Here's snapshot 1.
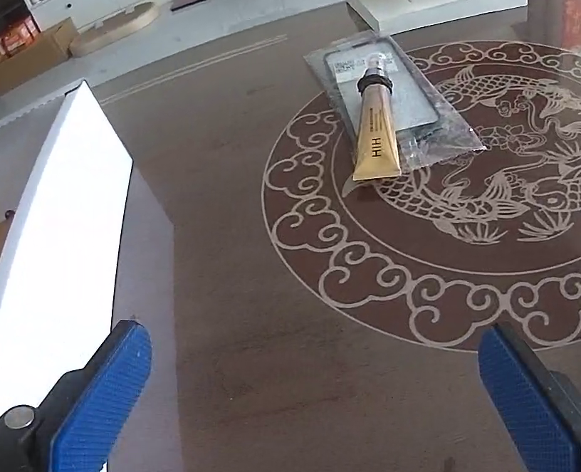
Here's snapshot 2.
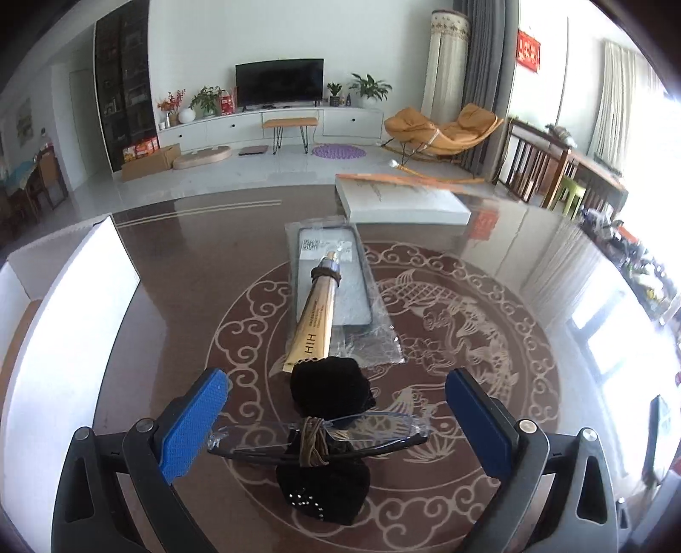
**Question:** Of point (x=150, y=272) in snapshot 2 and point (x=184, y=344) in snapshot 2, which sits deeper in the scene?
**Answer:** point (x=150, y=272) in snapshot 2

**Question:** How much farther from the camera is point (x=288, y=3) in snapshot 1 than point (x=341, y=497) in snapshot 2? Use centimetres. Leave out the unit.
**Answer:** 184.4

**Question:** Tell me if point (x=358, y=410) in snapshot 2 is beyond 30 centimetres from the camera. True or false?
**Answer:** false

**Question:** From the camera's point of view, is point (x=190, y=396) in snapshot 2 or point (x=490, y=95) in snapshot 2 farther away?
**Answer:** point (x=490, y=95) in snapshot 2

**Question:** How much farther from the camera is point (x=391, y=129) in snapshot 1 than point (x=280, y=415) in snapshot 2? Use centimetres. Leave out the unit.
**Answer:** 13.1

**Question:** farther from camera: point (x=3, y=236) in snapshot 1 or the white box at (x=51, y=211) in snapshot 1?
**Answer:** point (x=3, y=236) in snapshot 1

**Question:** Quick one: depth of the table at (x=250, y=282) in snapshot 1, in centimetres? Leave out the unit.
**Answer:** 29.0

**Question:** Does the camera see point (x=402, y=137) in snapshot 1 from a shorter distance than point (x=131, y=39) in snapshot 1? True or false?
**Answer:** true

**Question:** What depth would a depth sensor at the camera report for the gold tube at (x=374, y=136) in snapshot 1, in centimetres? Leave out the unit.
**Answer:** 31.8

